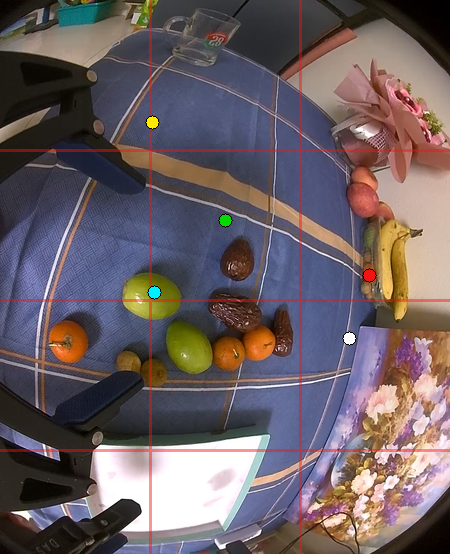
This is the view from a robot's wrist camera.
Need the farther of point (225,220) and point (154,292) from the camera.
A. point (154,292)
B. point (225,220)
B
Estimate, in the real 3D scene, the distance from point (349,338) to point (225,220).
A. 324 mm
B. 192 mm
A
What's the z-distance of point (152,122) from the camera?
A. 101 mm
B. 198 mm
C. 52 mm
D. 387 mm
B
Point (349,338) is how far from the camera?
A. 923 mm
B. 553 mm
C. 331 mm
C
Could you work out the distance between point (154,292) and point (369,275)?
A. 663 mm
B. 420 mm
B
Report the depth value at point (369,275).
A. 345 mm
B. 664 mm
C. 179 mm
A
